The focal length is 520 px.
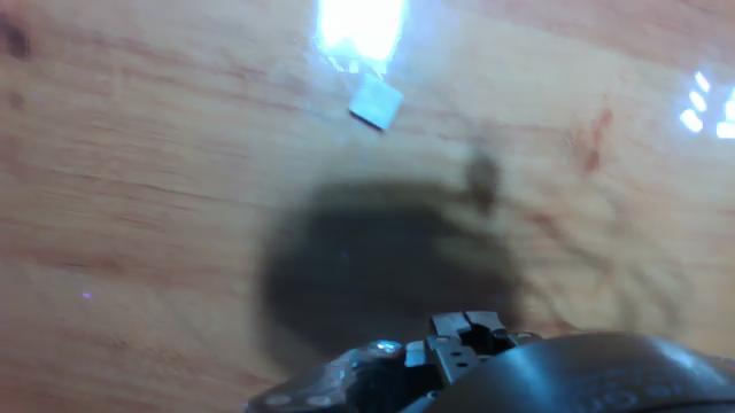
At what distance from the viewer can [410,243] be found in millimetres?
426

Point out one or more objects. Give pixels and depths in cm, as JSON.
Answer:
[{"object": "block", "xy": [376, 102], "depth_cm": 39.2}]

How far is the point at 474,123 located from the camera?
0.408 metres

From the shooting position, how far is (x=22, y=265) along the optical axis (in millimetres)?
419

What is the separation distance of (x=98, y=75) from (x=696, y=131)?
46.4 centimetres

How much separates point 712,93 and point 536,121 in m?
0.140

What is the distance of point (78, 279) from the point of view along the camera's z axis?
42.4 centimetres

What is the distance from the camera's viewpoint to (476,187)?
41.9cm

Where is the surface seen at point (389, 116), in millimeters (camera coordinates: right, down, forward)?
(11, -71, 397)

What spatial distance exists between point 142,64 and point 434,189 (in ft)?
0.788

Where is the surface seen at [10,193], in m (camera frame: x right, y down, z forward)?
(-0.284, -0.013, 0.406)

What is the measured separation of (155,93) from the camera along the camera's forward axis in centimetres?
39.3

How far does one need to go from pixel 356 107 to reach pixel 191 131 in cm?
12.9

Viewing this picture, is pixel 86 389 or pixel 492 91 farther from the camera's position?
pixel 86 389

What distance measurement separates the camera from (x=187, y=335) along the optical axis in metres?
0.437

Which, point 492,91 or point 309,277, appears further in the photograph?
point 309,277

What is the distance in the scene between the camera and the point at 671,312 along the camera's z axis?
0.446 meters
